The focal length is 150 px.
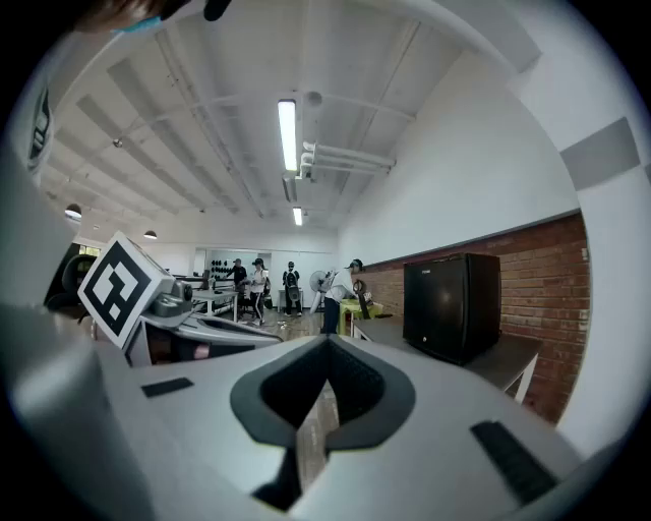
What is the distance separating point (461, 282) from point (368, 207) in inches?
109.71

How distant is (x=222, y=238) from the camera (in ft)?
16.977

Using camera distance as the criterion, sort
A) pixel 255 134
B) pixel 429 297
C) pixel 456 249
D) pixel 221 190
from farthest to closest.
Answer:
pixel 221 190
pixel 255 134
pixel 456 249
pixel 429 297

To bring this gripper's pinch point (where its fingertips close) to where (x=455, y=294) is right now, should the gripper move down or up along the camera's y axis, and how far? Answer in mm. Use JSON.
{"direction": "down", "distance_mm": 92}

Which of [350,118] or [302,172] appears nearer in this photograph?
[350,118]

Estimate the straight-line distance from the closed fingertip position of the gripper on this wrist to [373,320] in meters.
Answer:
1.535

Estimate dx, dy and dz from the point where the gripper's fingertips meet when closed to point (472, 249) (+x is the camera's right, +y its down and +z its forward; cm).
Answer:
(120.2, -14.0, 90.1)

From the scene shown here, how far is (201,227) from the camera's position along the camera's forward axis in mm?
4996

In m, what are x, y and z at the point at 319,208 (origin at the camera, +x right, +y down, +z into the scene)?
(-0.275, -1.543, 4.410)

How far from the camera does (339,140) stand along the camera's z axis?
2156mm

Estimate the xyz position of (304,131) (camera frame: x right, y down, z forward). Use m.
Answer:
(-0.385, -2.017, 1.987)

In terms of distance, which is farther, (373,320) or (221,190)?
(221,190)

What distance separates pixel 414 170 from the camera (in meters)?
1.560

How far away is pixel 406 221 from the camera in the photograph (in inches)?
70.82

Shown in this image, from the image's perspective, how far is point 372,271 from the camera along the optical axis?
122.22 inches

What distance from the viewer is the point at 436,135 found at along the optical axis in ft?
3.664

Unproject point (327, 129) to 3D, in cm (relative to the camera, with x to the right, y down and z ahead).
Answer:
(-3.3, -199.2, 193.3)

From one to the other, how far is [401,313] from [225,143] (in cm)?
408.5

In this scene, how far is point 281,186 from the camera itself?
3661mm

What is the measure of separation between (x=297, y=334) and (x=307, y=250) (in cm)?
328.7

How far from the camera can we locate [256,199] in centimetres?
419.8

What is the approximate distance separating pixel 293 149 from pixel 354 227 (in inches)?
99.13

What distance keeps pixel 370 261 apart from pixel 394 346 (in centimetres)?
224.5

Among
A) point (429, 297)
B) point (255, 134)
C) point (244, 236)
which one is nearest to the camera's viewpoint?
point (429, 297)

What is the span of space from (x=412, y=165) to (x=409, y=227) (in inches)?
30.96

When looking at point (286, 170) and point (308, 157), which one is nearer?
point (308, 157)

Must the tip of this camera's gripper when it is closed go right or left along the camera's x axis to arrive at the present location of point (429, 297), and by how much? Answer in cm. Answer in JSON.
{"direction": "right", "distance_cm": 51.1}
